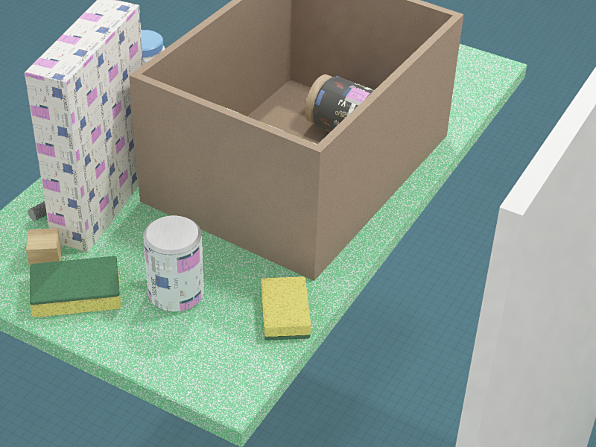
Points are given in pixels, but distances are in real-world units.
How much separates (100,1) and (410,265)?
153.5 centimetres

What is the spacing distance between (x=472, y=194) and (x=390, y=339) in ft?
1.994

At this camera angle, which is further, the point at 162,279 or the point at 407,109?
the point at 407,109

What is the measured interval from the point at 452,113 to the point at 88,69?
0.661 metres

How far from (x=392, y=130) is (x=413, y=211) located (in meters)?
0.143

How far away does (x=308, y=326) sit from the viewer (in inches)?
57.04

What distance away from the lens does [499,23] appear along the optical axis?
150.53 inches

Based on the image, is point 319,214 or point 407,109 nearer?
point 319,214

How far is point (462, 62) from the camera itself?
6.452 feet

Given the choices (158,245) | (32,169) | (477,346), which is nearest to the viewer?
(477,346)

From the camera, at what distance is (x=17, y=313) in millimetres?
1486

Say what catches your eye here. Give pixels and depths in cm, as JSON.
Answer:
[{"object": "cube", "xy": [43, 246], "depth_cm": 152.4}, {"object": "can", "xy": [173, 263], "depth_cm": 143.3}]

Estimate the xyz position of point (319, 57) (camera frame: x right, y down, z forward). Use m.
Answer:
(0.036, -0.269, 1.844)

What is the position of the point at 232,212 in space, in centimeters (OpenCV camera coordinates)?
(-9.0, -1.5, 156.1)

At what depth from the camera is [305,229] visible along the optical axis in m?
1.496

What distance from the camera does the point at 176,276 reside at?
144.9 centimetres

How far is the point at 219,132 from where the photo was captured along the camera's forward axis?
1.484 meters

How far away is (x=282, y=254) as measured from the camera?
155.1cm
